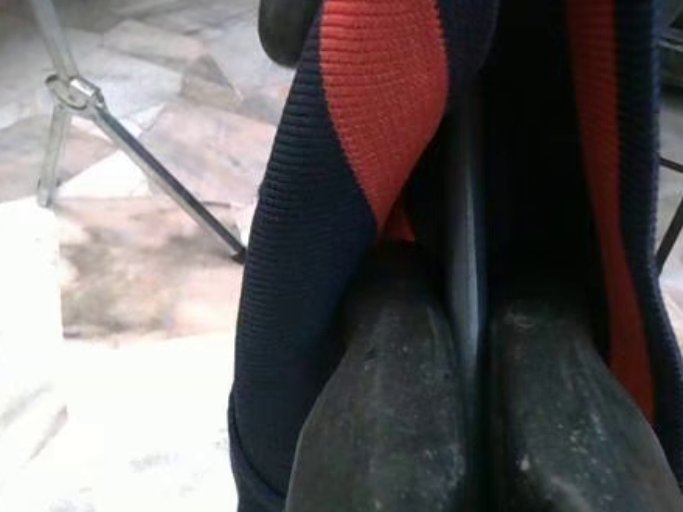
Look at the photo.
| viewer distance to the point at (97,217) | 113.4 cm |
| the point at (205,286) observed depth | 102.1 cm |
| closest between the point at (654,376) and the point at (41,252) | The point at (654,376) |
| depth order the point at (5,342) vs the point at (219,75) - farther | The point at (219,75) |
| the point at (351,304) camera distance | 8.0 cm |
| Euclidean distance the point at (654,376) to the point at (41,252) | 115.0 cm |
